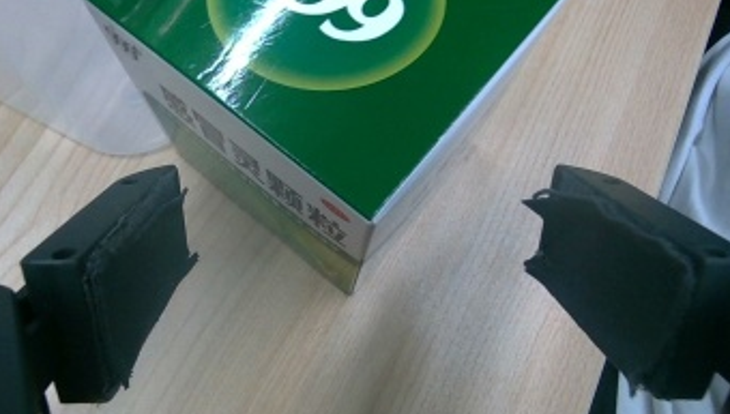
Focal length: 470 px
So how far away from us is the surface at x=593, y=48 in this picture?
202 mm
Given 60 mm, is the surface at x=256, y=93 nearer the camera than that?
No
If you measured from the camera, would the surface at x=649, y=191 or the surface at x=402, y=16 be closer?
The surface at x=402, y=16
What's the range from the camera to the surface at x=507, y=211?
173 mm
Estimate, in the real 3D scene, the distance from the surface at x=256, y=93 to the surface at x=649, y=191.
154 mm
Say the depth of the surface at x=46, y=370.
67 mm
